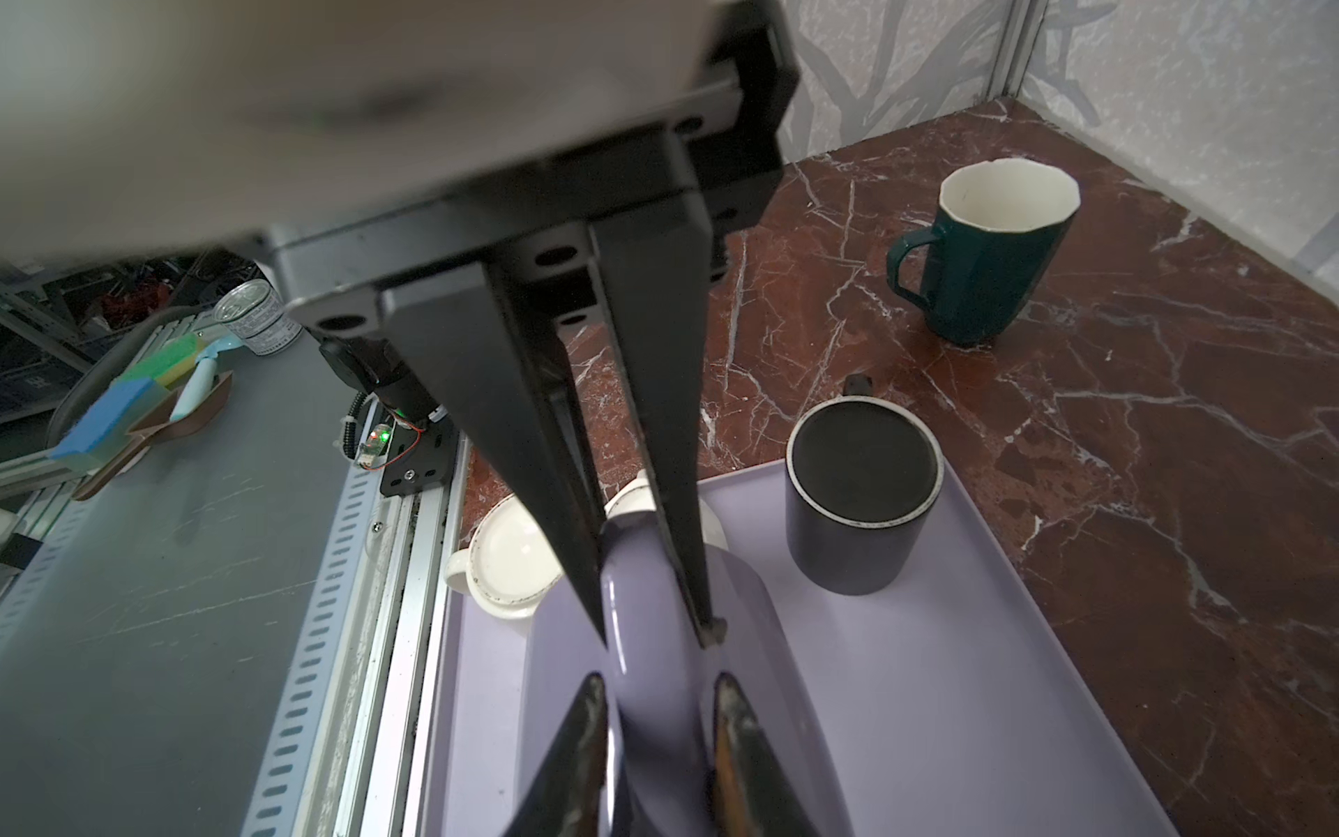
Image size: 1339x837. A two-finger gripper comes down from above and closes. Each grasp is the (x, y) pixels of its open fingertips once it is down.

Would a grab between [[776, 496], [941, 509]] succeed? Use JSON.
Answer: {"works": true}

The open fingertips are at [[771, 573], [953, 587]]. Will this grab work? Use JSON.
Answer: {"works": false, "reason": "slips"}

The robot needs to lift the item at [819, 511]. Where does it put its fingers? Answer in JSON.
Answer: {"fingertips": [[780, 467], [940, 511]]}

